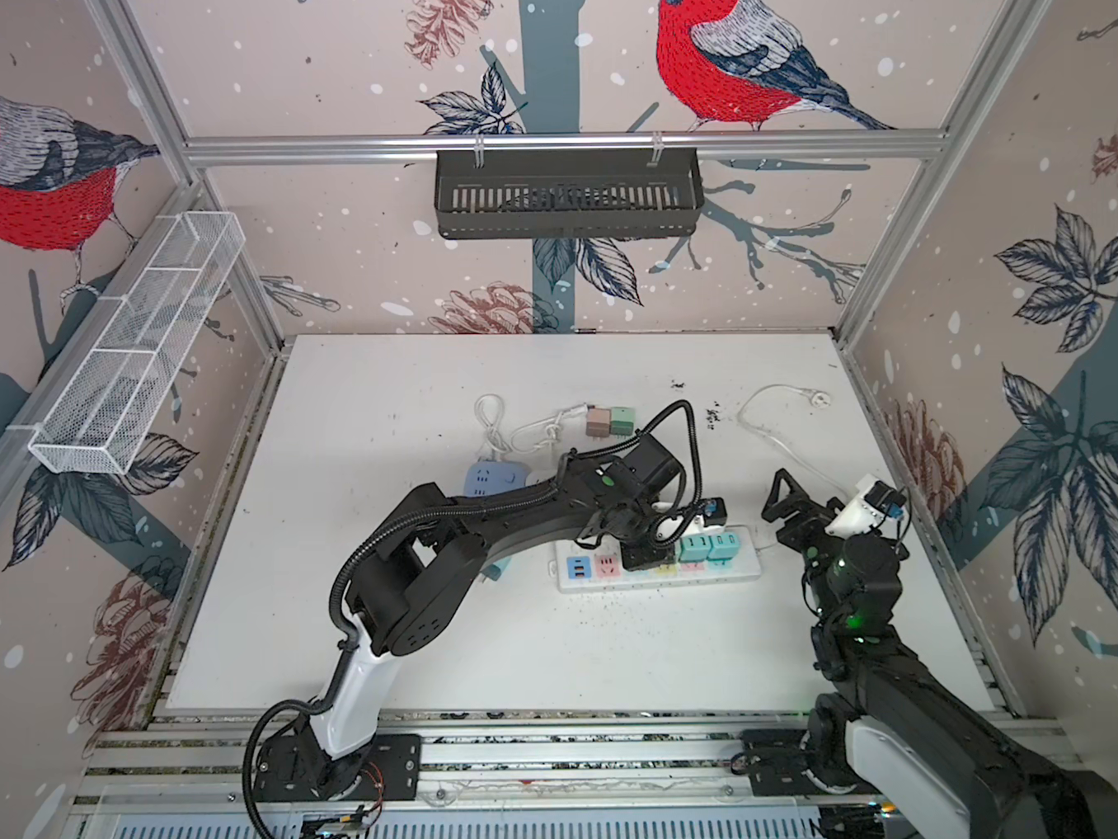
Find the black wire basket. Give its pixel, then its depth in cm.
(529, 195), 107.6 cm
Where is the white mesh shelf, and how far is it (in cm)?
(185, 253), 92.6 cm
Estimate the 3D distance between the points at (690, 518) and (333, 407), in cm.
66.6
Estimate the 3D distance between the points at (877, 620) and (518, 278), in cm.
81.1
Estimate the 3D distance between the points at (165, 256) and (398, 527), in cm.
65.7
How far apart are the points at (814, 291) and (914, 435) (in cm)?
32.8
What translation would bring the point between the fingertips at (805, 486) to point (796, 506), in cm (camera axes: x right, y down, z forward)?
-5.2, 1.2, -8.5
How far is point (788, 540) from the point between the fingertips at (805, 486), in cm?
10.8
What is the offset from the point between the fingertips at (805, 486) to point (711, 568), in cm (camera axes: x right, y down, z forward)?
-12.4, 12.8, 3.6
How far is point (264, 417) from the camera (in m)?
1.128
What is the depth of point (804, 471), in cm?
101.9
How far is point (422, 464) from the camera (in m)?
1.038
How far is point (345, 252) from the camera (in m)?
1.122
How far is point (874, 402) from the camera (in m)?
1.181
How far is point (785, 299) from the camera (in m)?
1.216
